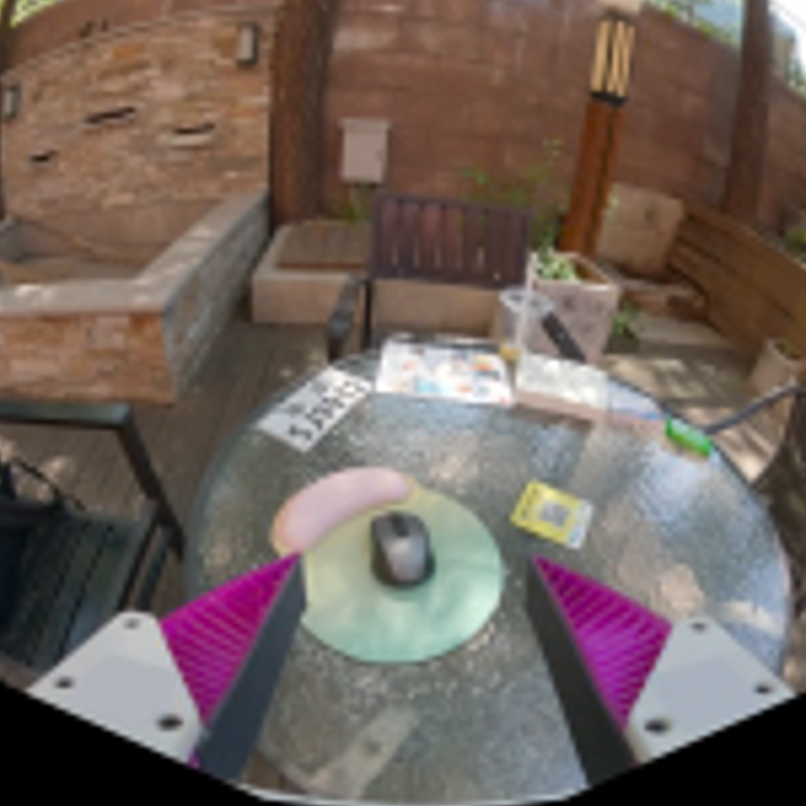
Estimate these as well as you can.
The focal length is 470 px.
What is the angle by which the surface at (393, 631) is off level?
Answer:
1 deg.
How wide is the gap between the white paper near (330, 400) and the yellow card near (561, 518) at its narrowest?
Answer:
0.259 m.
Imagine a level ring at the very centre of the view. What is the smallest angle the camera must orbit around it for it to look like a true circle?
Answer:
53 deg.
